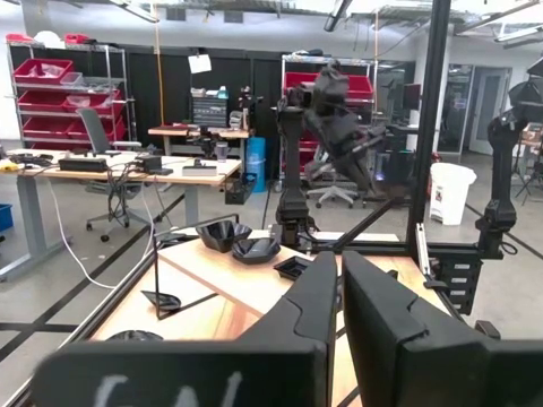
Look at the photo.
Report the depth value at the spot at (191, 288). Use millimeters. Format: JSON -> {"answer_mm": 872}
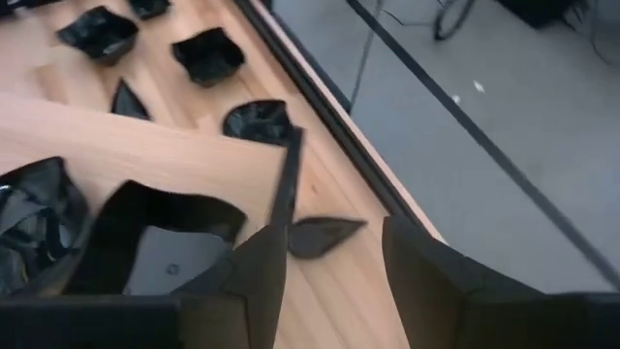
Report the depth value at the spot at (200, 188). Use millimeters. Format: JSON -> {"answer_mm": 237}
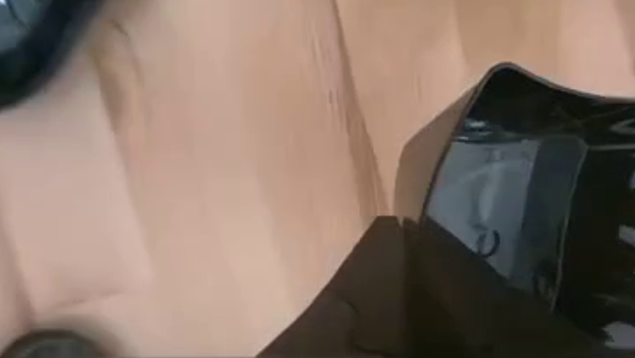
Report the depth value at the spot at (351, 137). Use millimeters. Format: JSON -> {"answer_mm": 223}
